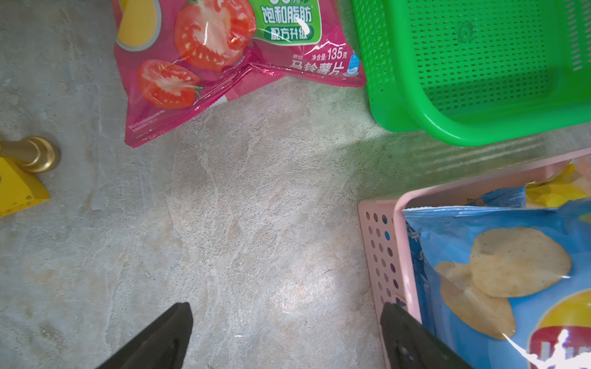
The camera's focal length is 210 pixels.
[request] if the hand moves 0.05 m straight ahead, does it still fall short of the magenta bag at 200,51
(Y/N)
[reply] Y
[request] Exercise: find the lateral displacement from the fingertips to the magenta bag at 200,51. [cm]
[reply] Left by 5.8 cm
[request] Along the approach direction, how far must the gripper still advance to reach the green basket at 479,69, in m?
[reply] 0.254 m
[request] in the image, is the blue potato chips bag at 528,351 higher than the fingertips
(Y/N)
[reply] N
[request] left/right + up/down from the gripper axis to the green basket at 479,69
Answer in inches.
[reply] Right by 10.1 in, up by 4.0 in
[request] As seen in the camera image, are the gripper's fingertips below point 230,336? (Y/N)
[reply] N
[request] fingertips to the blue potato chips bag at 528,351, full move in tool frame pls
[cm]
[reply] Right by 14.6 cm, down by 4.9 cm, forward by 0.8 cm
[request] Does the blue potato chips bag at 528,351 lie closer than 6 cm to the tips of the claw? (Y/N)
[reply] N
